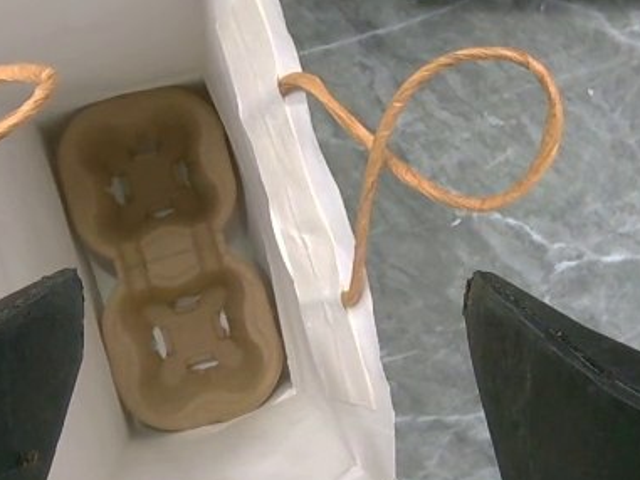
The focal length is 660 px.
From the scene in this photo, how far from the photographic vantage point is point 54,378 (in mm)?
131

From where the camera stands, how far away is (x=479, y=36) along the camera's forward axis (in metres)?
0.506

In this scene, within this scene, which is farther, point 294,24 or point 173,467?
point 294,24

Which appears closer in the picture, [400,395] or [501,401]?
[501,401]

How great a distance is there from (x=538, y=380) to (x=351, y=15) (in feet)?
1.403

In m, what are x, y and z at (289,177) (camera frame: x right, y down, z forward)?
(-0.011, -0.023, 0.234)

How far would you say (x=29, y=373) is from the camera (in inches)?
4.67

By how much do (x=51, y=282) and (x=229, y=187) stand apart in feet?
0.982

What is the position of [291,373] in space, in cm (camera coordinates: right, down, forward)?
(-1.8, 8.4, 42.1)

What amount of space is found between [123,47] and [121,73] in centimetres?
4.6

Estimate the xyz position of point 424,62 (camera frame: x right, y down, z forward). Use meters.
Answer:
(0.079, -0.135, 0.498)

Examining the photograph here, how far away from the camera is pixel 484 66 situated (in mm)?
506

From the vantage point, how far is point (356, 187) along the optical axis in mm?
486

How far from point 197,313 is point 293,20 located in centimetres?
22.5

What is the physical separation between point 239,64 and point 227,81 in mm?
35

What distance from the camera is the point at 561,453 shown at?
0.100 m

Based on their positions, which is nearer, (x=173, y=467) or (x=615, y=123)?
(x=173, y=467)

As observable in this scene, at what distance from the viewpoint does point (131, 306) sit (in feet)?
1.406

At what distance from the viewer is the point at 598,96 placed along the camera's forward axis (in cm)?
52.0

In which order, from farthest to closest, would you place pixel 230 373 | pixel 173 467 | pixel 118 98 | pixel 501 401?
pixel 230 373 → pixel 118 98 → pixel 173 467 → pixel 501 401

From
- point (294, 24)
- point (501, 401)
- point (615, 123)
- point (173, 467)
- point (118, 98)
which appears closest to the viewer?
point (501, 401)

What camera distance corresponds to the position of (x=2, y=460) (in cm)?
10.9

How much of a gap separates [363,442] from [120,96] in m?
0.276
